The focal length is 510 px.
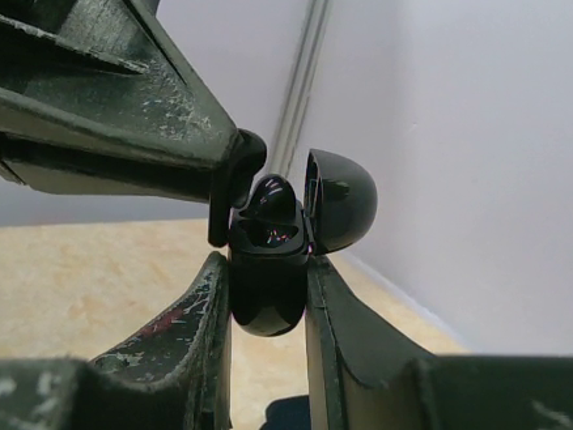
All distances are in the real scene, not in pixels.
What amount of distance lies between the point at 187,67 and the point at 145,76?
11mm

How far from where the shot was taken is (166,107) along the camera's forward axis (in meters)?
0.130

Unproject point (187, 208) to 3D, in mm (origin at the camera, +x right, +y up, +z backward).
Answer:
(-177, 12, -922)

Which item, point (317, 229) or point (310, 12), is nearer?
point (317, 229)

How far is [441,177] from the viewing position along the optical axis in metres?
0.745

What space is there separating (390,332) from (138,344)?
0.141 feet

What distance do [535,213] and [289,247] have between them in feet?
1.972

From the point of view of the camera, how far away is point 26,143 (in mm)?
151

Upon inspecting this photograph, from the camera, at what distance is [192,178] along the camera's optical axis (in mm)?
136

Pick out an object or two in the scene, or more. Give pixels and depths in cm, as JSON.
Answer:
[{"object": "open black case", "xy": [266, 302], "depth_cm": 12.8}, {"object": "black earbud", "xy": [271, 198], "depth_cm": 13.5}]

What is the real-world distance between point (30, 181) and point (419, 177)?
678mm

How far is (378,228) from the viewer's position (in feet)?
2.773

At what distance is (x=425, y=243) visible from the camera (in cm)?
77.4

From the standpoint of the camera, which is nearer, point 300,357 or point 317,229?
point 317,229

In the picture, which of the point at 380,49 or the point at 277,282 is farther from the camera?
the point at 380,49

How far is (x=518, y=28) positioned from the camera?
25.13 inches

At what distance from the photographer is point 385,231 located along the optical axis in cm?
83.5

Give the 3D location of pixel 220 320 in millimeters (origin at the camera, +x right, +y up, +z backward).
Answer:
(-13, -21, -102)
